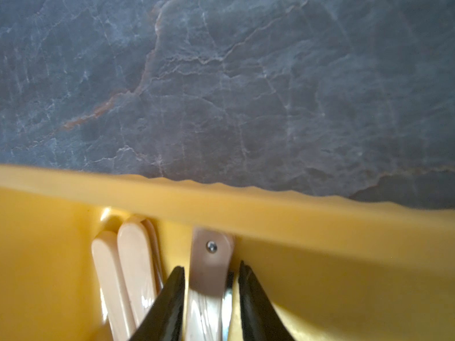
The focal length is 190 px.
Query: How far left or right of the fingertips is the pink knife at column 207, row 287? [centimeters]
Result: left 0.1
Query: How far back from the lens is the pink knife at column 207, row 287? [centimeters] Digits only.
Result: 8.7
